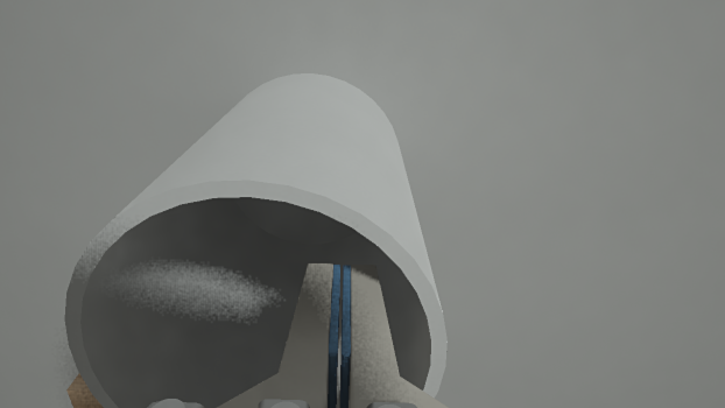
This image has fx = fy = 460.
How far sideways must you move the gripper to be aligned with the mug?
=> Probably 0.036 m left.
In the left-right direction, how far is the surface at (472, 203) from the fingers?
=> 0.054 m right, more or less.
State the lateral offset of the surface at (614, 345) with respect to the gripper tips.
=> Around 0.131 m right.
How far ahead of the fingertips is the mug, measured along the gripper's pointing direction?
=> About 0.068 m, forward only.
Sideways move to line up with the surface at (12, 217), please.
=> Estimate: 0.147 m left.
